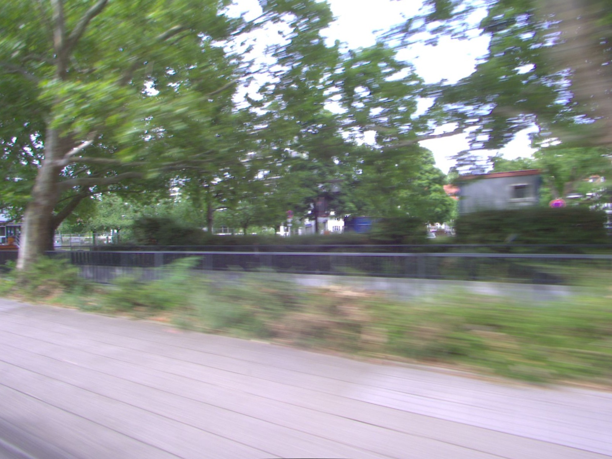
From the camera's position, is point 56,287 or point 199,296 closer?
point 199,296

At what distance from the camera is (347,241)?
12.3 m

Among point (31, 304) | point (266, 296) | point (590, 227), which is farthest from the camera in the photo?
point (590, 227)

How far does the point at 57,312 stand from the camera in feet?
21.5

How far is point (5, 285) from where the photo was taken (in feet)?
31.4

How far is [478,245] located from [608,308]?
7.07 metres

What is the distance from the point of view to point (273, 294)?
17.1 ft

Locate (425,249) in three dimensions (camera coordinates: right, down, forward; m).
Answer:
(3.45, 0.55, 10.85)

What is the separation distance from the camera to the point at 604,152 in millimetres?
4156

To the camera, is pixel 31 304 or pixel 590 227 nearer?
pixel 31 304

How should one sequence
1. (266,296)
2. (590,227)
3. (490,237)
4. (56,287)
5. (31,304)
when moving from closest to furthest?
(266,296) → (31,304) → (56,287) → (590,227) → (490,237)

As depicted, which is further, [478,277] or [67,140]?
[478,277]

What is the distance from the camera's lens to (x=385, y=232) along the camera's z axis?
11083 mm

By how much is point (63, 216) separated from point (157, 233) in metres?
11.7

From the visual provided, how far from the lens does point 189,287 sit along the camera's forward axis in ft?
19.2

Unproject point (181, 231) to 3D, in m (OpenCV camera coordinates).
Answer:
(-5.40, 0.10, 16.27)

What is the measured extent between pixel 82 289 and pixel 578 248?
458 inches

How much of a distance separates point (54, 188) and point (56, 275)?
2.19 meters

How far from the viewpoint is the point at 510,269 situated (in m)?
9.83

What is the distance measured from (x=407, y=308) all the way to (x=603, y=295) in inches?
251

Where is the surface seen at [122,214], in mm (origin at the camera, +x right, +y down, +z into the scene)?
(-26673, -2061, 54640)

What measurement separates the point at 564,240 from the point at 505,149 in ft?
15.3

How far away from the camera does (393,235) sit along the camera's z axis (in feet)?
37.3
